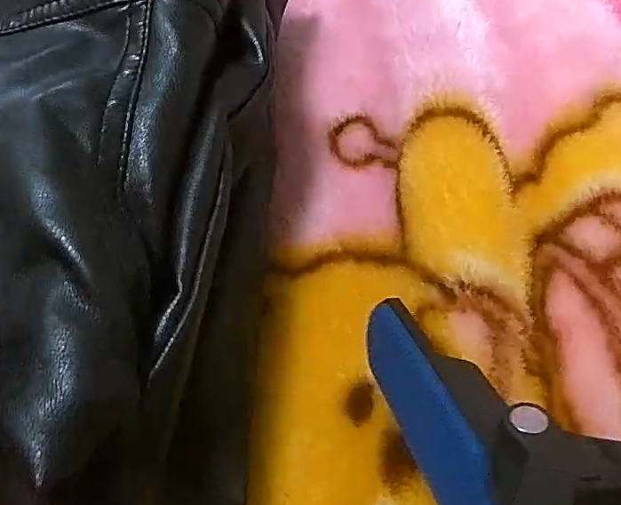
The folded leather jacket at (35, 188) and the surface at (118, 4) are 76 mm apart.
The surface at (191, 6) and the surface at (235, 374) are 112 mm apart.
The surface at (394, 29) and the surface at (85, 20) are 125 mm apart.
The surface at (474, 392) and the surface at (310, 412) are 76 mm apart.
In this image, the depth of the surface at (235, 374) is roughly 144 mm.
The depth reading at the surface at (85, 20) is 152 mm.
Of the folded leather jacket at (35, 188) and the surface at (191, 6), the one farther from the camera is the surface at (191, 6).
